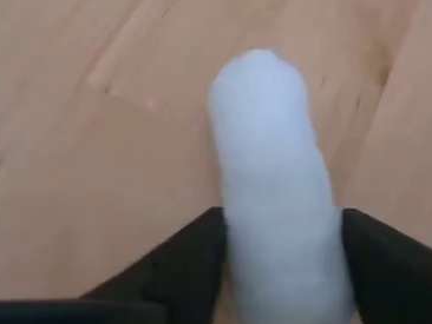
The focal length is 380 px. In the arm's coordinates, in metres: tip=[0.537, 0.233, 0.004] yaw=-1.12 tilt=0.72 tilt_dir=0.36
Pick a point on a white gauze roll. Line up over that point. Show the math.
White gauze roll: pixel (275, 213)
Going straight down, the gripper lands at: (290, 222)
Error right in the picture ≈ -0.006 m
Error up in the picture ≈ -0.001 m
Picture right, in the arm's axes = (cos(yaw), sin(yaw)) = (cos(-1.12), sin(-1.12)) = (0.436, -0.900)
Picture up, in the arm's axes = (-sin(yaw), cos(yaw)) = (0.900, 0.436)
Move = error right * picture right + error up * picture up = -0.006 * (0.436, -0.900) + (-0.001) * (0.900, 0.436) = (-0.004, 0.005) m
New position = tip + move = (0.537, 0.233) + (-0.004, 0.005) = (0.533, 0.238) m
Distance to move = sqrt((-0.004)^2 + 0.005^2) = 0.006 m
Already lined up (within 0.02 m)? 0.006 < 0.02, so yes
